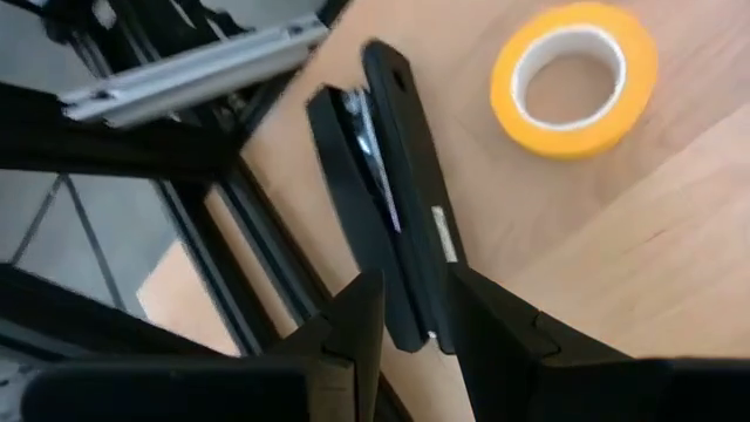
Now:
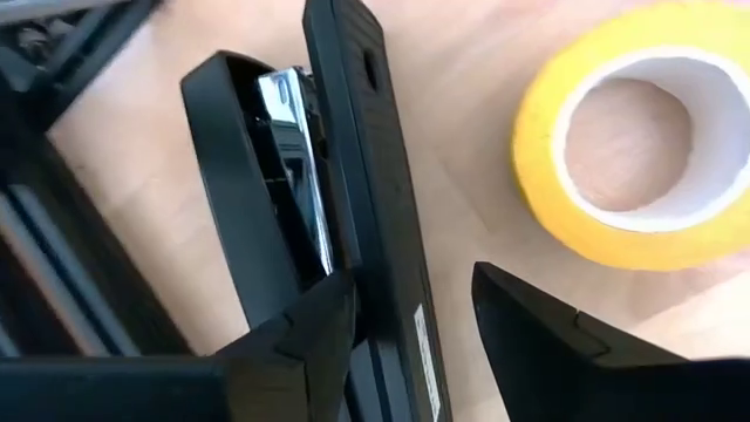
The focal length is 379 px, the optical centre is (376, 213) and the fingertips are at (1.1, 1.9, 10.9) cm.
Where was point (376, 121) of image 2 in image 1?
[405, 108]
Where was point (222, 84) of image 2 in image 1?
[327, 104]
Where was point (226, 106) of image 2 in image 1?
[330, 116]
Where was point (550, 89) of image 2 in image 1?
[504, 64]
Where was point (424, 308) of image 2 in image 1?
[444, 209]
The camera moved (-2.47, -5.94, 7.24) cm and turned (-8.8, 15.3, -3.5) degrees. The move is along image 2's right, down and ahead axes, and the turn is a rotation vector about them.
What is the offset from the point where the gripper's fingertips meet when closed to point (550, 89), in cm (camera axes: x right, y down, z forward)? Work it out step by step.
Match in image 1: (504, 64)
Lens distortion: small
Corrected for the turn = (504, 64) rotated by (8.8, -15.3, 3.5) degrees = (414, 8)
Disparity in x = 414 - 550 = -136 px
Pixels from centre = 414 - 376 = 38 px
Depth = (focal length * move right - pixels from centre * move ahead) / disparity = (379 * (-2.47) - 38 * 7.24) / (-136) = (-936.13 - 275.12) / (-136) = -1211.25 / (-136) = 8.9 cm
Right of the camera = (x - centre x) * depth / focal length = (550 - 376) * 8.9 / 379 = 4.1 cm
Down from the camera = (y - centre y) * depth / focal length = (89 - 213) * 8.9 / 379 = -2.9 cm
Offset = (right, down, depth) - fingertips = (4.1, -2.9, 8.9) - (1.1, 1.9, 10.9) = (3.0, -4.8, -2.0) cm
Between the fingers? no
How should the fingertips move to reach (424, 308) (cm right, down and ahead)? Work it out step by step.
Match in image 1: (444, 209)
Lens distortion: small
Corrected for the turn = (444, 209) rotated by (8.8, -15.3, 3.5) degrees = (344, 151)
Disparity in y = 151 - 308 = -157 px
Pixels from centre = 151 - 213 = -62 px
Depth = (focal length * move down - pixels from centre * move ahead) / disparity = (379 * (-5.94) - (-62) * 7.24) / (-157) = (-2251.26 - (-448.88)) / (-157) = -1802.38 / (-157) = 11.5 cm
Right of the camera = (x - centre x) * depth / focal length = (424 - 376) * 11.5 / 379 = 1.5 cm
Down from the camera = (y - centre y) * depth / focal length = (308 - 213) * 11.5 / 379 = 2.9 cm
Offset = (right, down, depth) - fingertips = (1.5, 2.9, 11.5) - (1.1, 1.9, 10.9) = (0.4, 1.0, 0.6) cm
Between the fingers? maybe
